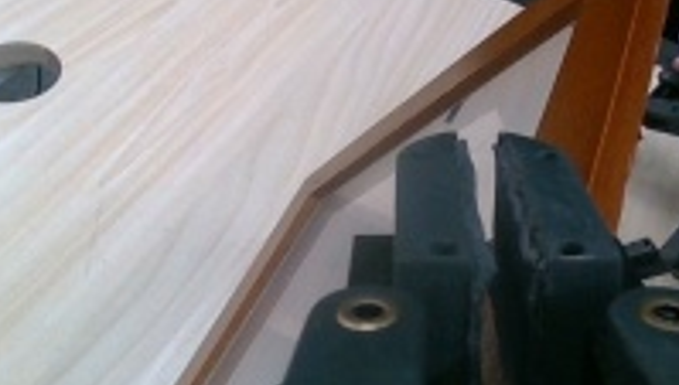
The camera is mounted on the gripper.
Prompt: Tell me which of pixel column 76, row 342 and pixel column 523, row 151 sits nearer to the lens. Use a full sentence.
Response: Of the two, pixel column 76, row 342 and pixel column 523, row 151, the one nearest the camera is pixel column 523, row 151.

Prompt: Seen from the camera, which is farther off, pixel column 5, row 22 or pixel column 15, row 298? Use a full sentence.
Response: From the camera's viewpoint, the farther of pixel column 5, row 22 and pixel column 15, row 298 is pixel column 5, row 22.

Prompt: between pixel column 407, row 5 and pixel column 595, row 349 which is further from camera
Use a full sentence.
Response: Comparing pixel column 407, row 5 with pixel column 595, row 349, the object at greater depth is pixel column 407, row 5.

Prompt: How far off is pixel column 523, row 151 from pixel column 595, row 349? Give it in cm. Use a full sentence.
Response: Pixel column 523, row 151 lies at a distance from pixel column 595, row 349 of about 3.8 cm.

